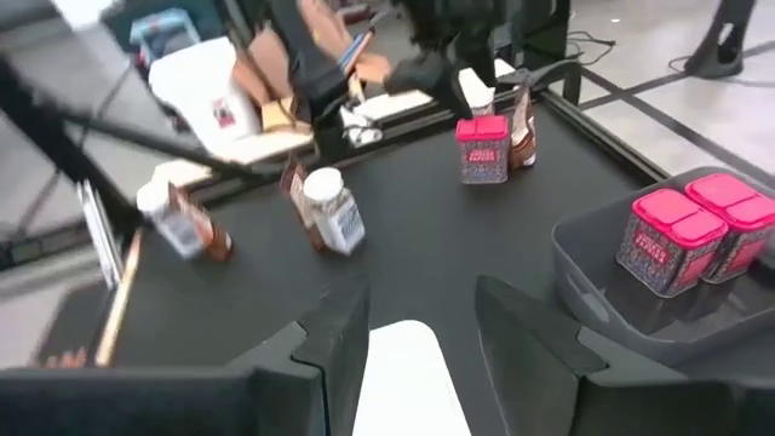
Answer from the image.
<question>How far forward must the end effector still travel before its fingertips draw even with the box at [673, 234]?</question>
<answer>Looks like 218mm.</answer>
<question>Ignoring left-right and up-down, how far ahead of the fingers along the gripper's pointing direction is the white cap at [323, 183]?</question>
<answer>349mm.</answer>
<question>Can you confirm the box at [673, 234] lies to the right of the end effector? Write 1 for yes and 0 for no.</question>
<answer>1</answer>
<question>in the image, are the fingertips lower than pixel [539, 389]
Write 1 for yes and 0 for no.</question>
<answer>0.</answer>
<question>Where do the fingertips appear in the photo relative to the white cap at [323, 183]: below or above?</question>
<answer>The fingertips appear below the white cap at [323, 183] in the photo.</answer>
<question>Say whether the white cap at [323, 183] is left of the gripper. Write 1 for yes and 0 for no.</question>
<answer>1</answer>
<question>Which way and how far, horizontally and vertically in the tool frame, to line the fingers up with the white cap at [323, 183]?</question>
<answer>It's 88mm left and 66mm down in the gripper's frame.</answer>
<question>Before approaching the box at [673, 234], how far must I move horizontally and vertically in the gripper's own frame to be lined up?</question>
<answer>The in-plane displacement from the gripper axis to the box at [673, 234] amounts to 237mm right and 75mm down.</answer>
